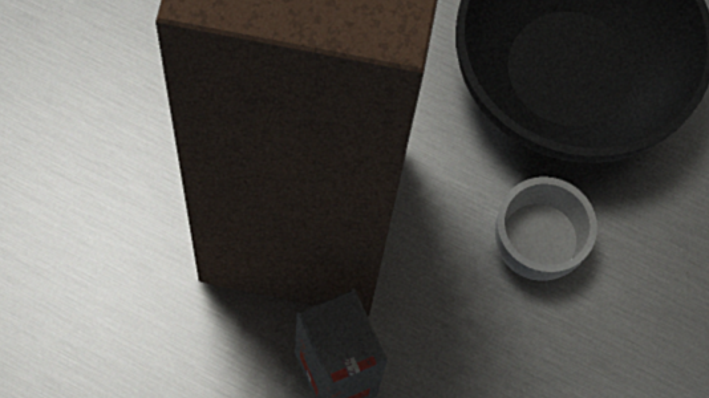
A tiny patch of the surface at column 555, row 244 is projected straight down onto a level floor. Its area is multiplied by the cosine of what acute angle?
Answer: 0°
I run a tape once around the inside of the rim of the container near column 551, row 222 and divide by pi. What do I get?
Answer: 28 millimeters
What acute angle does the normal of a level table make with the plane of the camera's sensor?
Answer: 71°
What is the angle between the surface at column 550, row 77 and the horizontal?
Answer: 0°
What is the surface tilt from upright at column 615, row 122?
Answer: 58°
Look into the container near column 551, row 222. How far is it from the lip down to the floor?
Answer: 16 millimeters
